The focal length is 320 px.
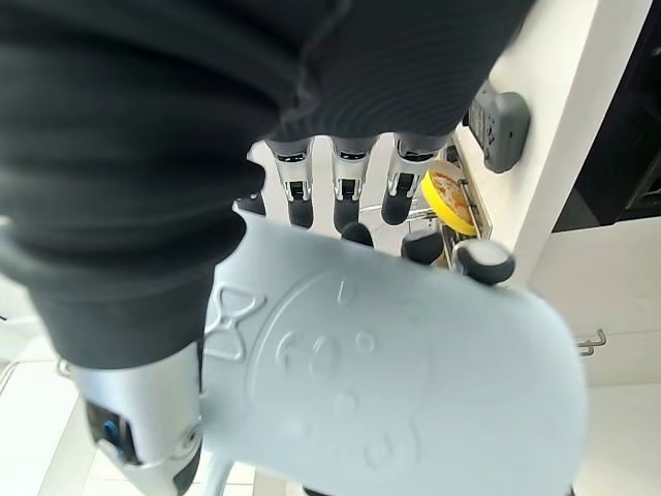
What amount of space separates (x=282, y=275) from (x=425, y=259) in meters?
0.05

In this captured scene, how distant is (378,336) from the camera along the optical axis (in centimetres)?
9.7

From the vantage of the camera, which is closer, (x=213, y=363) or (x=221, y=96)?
(x=221, y=96)

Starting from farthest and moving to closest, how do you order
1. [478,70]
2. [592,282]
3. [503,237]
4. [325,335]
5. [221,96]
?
[592,282] > [503,237] > [325,335] > [478,70] > [221,96]

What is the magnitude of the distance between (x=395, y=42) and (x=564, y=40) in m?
0.31

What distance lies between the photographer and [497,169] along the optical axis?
38.4 centimetres

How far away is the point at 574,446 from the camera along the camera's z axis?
3.45 inches

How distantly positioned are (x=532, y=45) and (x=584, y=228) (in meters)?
0.26

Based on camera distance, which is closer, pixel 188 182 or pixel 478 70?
pixel 188 182

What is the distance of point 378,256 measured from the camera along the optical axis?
104 mm

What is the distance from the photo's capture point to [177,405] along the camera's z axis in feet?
0.25

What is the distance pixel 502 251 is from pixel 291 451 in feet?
0.31

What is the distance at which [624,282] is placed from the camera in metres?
0.55

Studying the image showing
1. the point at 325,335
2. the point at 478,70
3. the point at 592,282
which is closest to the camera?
the point at 478,70

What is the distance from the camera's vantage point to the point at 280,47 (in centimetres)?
5.4

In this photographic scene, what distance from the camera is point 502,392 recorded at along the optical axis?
9.8 cm

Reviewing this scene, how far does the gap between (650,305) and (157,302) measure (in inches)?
34.18

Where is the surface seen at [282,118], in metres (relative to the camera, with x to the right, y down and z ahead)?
(-0.007, -0.032, 0.070)

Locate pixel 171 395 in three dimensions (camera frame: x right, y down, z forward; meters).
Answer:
(-0.032, 0.029, 0.073)

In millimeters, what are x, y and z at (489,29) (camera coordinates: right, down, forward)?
(34, -46, 63)

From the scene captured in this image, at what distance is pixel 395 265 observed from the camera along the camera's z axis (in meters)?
0.10

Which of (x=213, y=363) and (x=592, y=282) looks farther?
(x=592, y=282)

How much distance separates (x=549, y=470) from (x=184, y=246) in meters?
0.11
